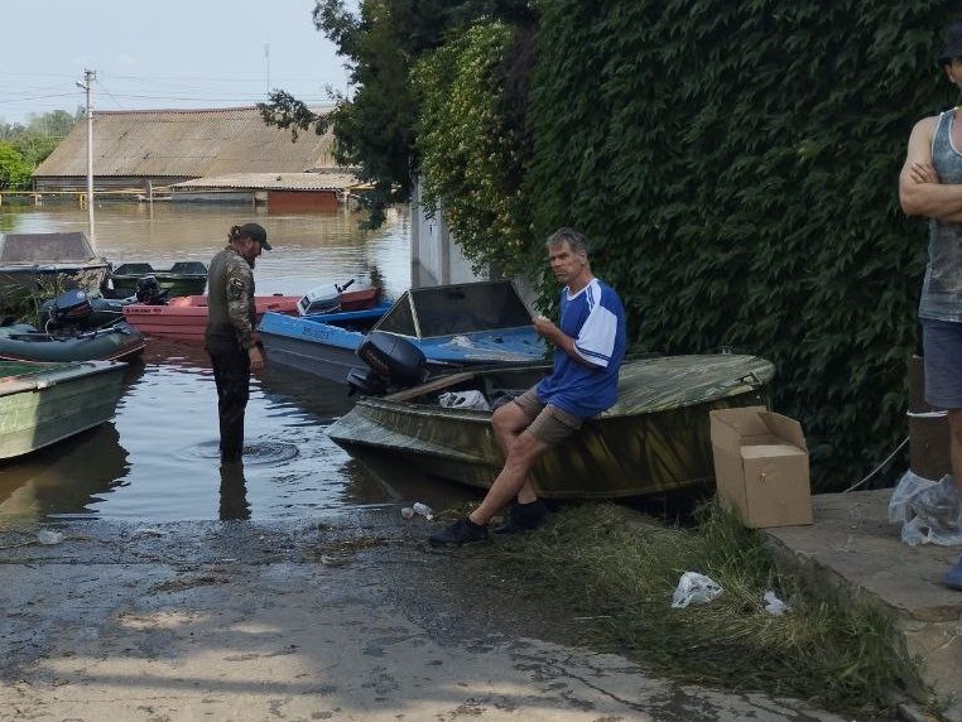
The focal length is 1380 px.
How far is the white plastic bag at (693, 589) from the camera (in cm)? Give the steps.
Endpoints: (671, 600), (723, 590)
Real size: about 22.7 cm
Size in the image = sqrt((723 - 671)^2 + (600 - 590)^2) = 53 px
Distance = focal length * real size / size in the image = 1380 * 22.7 / 53 = 591.1 cm
